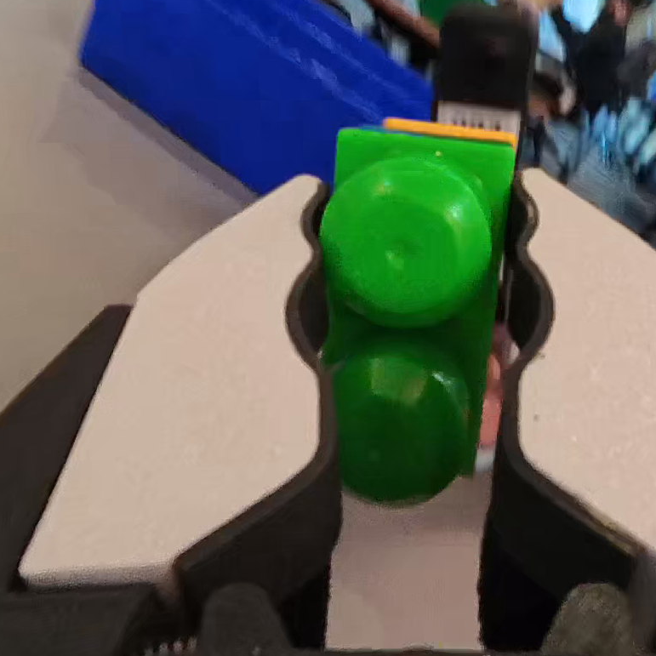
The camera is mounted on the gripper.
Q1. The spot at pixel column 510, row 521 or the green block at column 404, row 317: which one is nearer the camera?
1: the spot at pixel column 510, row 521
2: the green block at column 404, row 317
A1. 1

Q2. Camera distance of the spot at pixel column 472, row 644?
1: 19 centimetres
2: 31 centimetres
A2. 2

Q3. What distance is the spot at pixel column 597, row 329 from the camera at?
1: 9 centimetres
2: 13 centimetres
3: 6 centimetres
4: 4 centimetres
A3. 1

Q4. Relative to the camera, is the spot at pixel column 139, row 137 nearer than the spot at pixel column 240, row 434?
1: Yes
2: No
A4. 2

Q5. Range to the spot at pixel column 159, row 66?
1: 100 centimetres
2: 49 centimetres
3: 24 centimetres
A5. 2

